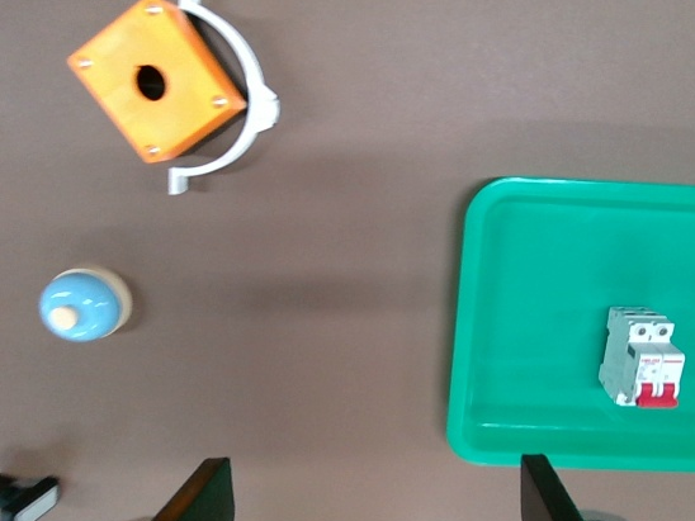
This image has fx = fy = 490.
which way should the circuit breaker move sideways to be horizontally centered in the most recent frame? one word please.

left

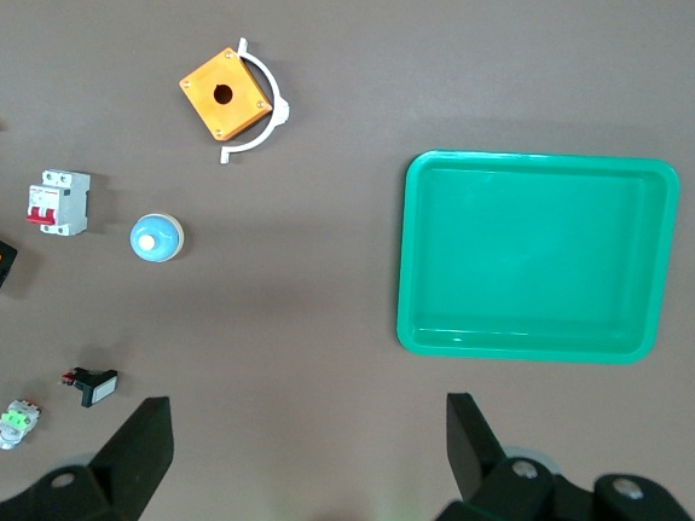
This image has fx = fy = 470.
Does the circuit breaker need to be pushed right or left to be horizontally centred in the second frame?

right

